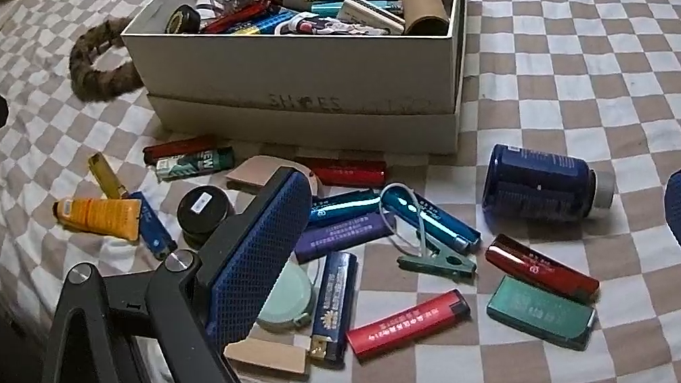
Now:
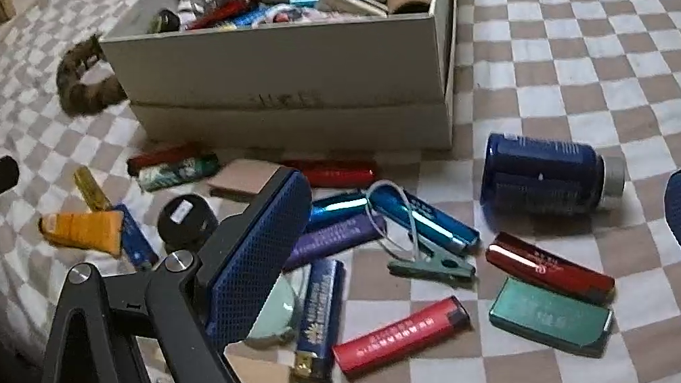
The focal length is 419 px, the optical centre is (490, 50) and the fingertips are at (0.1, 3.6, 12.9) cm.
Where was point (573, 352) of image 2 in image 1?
[559, 344]
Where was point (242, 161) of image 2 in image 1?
[257, 157]
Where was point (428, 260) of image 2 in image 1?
[434, 256]
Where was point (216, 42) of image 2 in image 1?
[240, 46]
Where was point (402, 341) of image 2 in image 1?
[409, 328]
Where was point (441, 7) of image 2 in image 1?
[456, 26]
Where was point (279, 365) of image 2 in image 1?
[295, 347]
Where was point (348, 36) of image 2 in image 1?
[369, 49]
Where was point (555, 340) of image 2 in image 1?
[544, 332]
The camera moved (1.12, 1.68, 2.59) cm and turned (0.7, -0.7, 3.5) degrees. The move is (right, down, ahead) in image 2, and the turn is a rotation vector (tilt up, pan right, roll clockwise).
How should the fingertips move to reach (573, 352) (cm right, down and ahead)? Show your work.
In image 1: (559, 344)
Lens distortion: too large to triangulate
Depth ≈ 18.3 cm
Right of the camera ≈ 4.5 cm
Down from the camera ≈ 16.6 cm
Offset = (right, down, depth) − fingertips = (4.5, 16.6, 18.3) − (0.1, 3.6, 12.9) = (4.4, 13.0, 5.4) cm
Is that point where the fingertips would close? no
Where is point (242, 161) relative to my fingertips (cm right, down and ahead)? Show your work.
In image 1: (257, 157)
Lens distortion: too large to triangulate
Depth ≈ 26.9 cm
Right of the camera ≈ -18.8 cm
Down from the camera ≈ 8.4 cm
Offset = (right, down, depth) − fingertips = (-18.8, 8.4, 26.9) − (0.1, 3.6, 12.9) = (-18.9, 4.8, 14.0) cm
Is that point where the fingertips would close? no
